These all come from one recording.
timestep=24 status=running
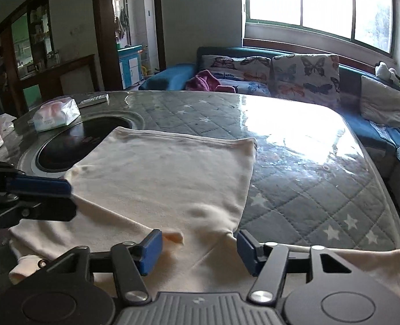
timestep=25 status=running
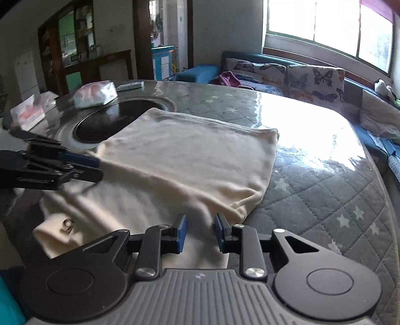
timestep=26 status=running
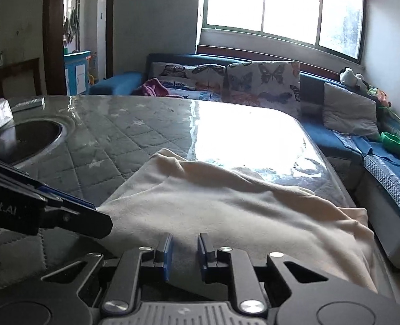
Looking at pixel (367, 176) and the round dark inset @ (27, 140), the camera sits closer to the round dark inset @ (27, 140).
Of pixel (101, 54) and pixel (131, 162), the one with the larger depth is pixel (101, 54).
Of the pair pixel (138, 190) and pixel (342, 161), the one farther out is pixel (342, 161).
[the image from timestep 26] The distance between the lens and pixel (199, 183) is 10 in.
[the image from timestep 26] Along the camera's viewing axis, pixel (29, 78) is 77 in out.
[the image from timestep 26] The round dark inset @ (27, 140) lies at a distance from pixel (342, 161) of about 64 in.
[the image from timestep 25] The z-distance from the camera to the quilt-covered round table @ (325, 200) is 9 in.
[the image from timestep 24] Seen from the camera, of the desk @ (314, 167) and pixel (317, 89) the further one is pixel (317, 89).
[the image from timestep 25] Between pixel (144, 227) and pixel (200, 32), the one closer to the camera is pixel (144, 227).
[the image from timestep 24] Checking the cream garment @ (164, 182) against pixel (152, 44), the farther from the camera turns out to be pixel (152, 44).
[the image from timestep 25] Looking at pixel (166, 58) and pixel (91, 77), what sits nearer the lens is pixel (91, 77).
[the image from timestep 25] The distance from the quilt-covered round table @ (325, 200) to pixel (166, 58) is 143 in.
